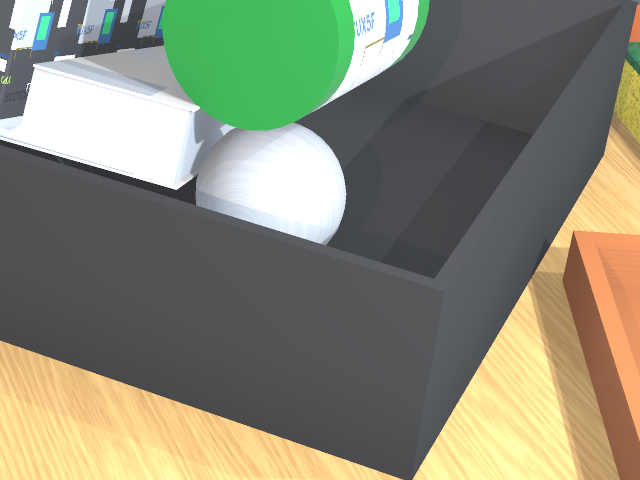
distance the ball at pixel <275, 181> and pixel <252, 58>
=> 4.6 cm.
Kindly provide the distance between pixel <356, 253> and pixel <521, 301>.
=> 6.7 cm.
I'd like the distance from the camera to the ball at pixel <275, 181>.
=> 60.9 cm.
Estimate depth: pixel <507, 340>.
=> 62.6 cm.
